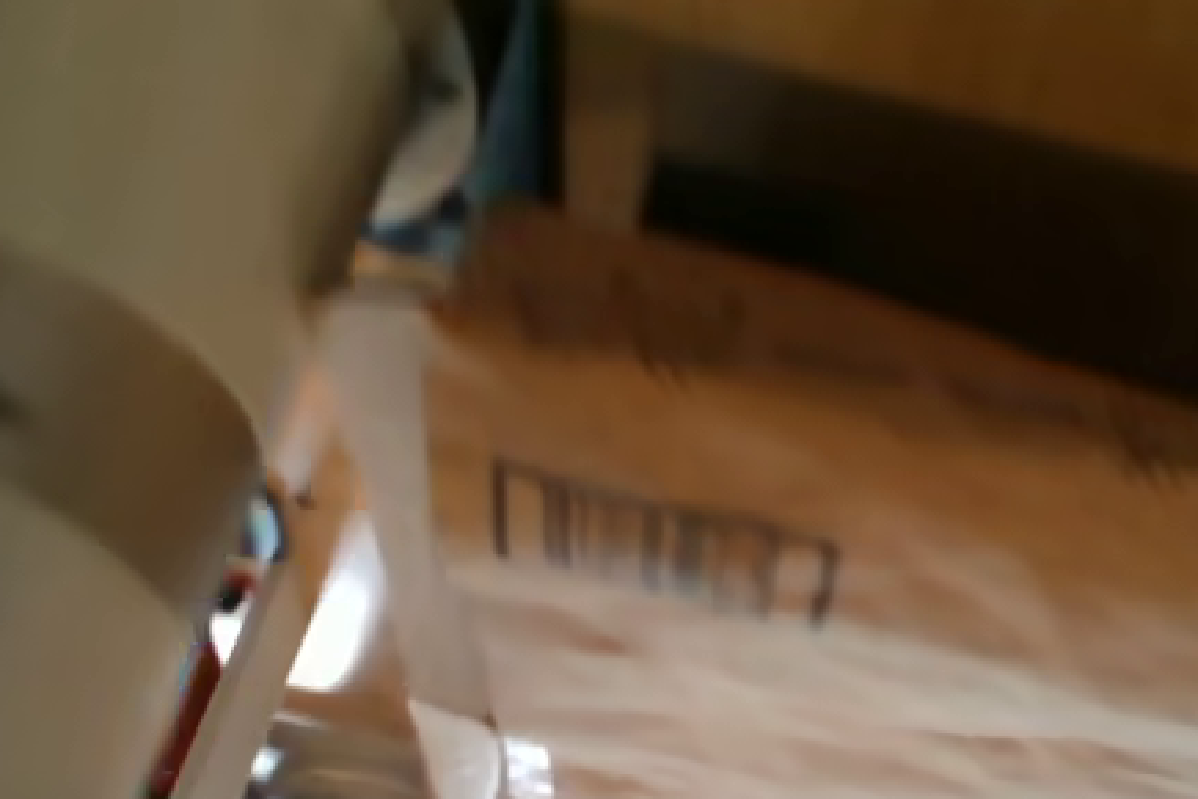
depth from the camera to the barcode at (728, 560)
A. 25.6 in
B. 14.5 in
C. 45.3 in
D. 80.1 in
B
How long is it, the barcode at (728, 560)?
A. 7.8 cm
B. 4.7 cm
A
